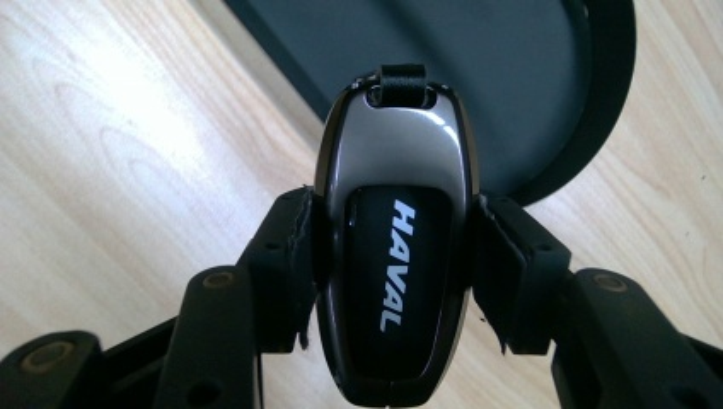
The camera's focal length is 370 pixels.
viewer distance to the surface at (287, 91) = 0.199 m
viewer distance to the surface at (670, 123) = 0.224 m
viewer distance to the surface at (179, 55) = 0.192 m
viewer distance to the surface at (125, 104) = 0.194 m
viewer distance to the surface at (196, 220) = 0.207 m
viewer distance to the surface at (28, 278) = 0.204 m
